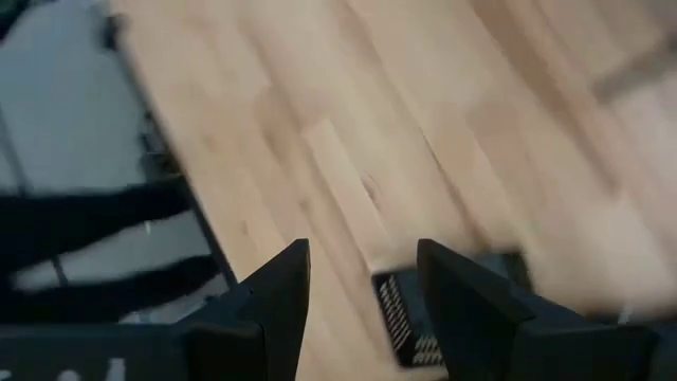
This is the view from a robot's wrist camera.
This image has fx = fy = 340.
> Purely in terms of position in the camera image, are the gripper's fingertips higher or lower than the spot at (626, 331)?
higher
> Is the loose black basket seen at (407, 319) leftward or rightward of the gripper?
right
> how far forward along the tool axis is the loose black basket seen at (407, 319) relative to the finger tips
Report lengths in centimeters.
22.4 centimeters
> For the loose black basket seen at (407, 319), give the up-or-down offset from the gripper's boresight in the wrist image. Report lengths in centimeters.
22.0 centimeters down
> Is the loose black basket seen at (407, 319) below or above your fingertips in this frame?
below
